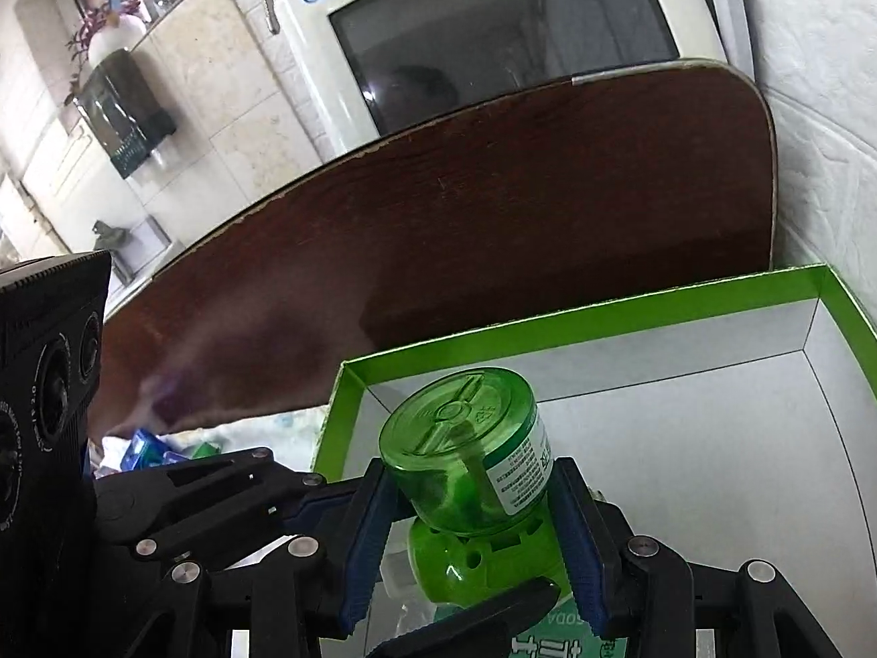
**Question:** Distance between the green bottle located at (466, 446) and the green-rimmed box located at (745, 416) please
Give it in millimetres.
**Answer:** 171 millimetres.

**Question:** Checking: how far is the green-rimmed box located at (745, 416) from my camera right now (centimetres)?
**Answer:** 18.5 centimetres.

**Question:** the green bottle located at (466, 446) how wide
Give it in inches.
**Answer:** 1.6 inches.

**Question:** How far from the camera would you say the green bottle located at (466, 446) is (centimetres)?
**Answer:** 9.8 centimetres.

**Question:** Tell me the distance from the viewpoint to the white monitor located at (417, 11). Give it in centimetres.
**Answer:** 14.6 centimetres.

